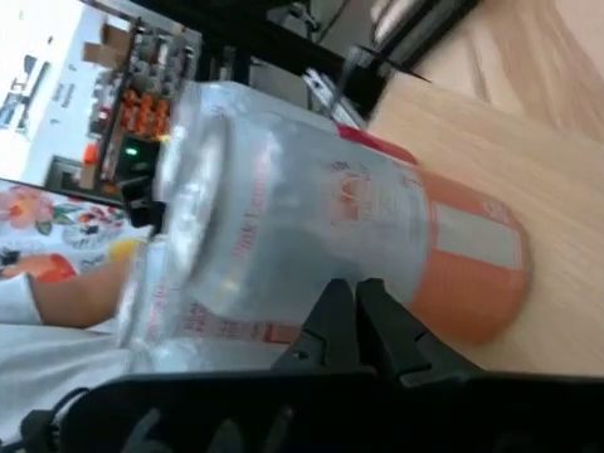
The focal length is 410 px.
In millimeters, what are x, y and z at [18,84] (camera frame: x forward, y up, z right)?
(3082, 1059, -2120)

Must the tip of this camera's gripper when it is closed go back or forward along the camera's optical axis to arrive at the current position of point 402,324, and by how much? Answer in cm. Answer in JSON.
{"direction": "back", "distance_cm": 3.2}

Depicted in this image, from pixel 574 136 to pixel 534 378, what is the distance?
0.486ft

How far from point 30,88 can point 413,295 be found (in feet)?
12.497

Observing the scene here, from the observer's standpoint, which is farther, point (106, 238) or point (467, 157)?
point (106, 238)

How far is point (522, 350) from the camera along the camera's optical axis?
0.144m

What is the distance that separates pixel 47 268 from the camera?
5.886 ft

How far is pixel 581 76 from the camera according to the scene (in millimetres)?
302

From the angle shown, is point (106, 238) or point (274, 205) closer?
point (274, 205)

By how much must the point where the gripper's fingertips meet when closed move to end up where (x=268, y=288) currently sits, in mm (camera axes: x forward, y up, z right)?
(2, 2, -23)

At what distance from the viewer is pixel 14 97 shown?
3059mm

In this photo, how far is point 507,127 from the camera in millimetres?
176

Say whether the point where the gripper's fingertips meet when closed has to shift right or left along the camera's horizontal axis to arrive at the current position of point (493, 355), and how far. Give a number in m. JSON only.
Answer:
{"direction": "right", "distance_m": 0.060}

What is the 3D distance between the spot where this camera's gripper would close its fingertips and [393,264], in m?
0.019

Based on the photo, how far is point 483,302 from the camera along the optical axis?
0.457 feet

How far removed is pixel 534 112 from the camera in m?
0.334

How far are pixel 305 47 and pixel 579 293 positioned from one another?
17.22 inches

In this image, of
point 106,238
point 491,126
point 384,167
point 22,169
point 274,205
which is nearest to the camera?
point 274,205

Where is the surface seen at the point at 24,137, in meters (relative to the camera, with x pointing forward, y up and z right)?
(3.036, 0.654, -2.044)

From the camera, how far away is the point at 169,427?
36 mm

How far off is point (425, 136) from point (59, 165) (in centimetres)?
345.8

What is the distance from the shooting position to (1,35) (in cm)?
309.3

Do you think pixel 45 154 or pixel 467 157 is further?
pixel 45 154

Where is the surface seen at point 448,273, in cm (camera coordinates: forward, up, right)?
(13.0, -1.5, 4.8)

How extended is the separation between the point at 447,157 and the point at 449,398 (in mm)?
175

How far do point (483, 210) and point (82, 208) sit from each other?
2.264 metres

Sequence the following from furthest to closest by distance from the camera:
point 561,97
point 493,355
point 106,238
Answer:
1. point 106,238
2. point 561,97
3. point 493,355
